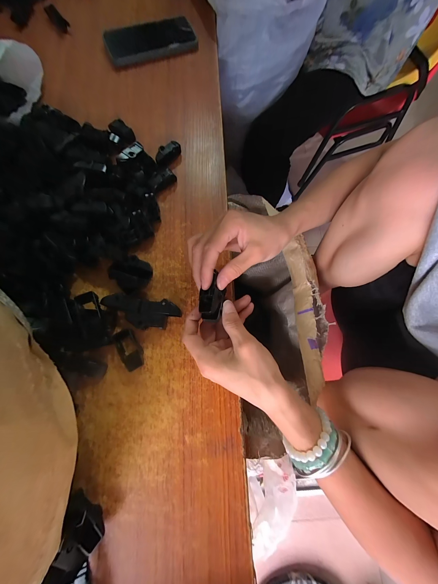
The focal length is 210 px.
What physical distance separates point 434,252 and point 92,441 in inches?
15.17

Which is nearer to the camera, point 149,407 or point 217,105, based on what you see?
point 149,407

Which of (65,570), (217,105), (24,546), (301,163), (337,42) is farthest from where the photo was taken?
(301,163)

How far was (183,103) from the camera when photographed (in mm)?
366

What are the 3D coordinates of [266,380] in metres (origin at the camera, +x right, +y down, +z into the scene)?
(0.042, 0.079, 0.191)

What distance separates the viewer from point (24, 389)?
0.495 ft

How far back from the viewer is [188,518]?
229 millimetres

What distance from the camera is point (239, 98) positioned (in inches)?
19.64

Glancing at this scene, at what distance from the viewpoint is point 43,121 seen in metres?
0.316

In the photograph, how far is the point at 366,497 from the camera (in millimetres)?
192

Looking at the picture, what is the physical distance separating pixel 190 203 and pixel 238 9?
391 mm

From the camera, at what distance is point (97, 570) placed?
21.8cm

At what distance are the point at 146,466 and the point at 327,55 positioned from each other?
919mm

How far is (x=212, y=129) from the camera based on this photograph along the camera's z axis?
0.364 m

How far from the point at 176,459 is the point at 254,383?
14.5cm

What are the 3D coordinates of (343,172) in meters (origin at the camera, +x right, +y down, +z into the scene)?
(0.164, -0.156, 0.281)

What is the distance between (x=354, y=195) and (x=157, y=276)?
0.255m

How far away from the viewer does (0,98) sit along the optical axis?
0.330 meters

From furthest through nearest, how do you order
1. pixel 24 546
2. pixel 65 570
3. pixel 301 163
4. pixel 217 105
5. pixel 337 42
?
pixel 301 163 > pixel 337 42 > pixel 217 105 > pixel 65 570 > pixel 24 546

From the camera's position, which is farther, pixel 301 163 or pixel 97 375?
pixel 301 163

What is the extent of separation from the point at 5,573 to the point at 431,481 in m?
0.274

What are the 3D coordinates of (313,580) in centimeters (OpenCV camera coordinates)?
(29.0, 88.8, 65.8)

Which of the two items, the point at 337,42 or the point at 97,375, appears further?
the point at 337,42
